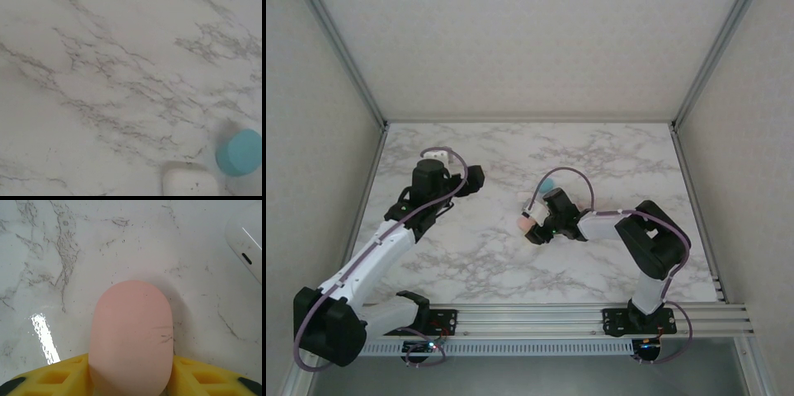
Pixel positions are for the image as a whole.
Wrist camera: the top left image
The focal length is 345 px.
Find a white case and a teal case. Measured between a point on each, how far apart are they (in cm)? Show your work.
White case: pixel (191, 192), depth ≈ 32.4 cm
Teal case: pixel (241, 151), depth ≈ 36.4 cm
Offset in the image plane ≈ 7.0 cm
Depth offset = 36.4 − 32.4 = 4.0 cm
Distance = √(offset in the image plane² + depth offset²) = √(7.0² + 4.0²) = 8.1 cm
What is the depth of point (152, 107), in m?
0.377
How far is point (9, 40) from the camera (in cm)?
34.6
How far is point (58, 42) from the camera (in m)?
0.367
